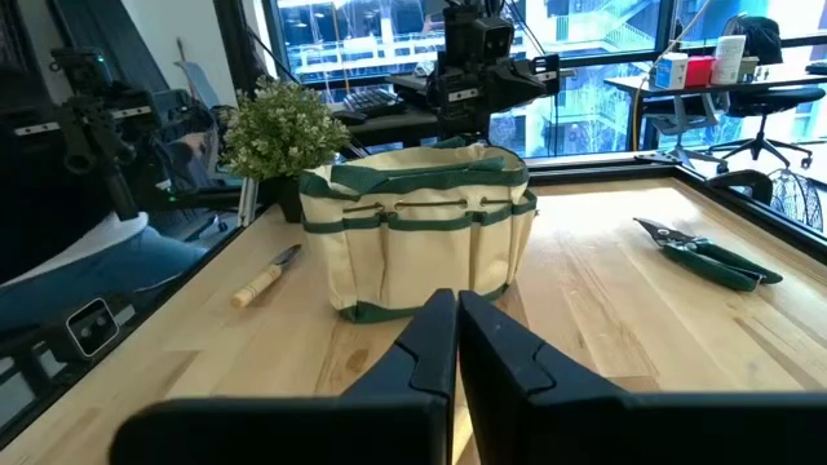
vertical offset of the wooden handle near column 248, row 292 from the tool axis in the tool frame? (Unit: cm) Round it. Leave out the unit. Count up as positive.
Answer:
-16
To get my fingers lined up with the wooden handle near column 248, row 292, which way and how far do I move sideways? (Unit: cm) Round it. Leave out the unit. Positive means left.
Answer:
19
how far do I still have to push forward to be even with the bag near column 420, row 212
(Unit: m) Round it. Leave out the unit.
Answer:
0.25
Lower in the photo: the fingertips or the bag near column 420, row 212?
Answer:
the fingertips
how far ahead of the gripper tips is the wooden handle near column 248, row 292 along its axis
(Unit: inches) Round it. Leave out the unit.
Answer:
12
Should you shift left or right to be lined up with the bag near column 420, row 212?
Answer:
left
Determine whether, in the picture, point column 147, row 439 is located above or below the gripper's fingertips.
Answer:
below
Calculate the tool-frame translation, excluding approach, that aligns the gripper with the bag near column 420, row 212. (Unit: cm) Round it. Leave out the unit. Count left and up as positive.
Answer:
(1, -5)
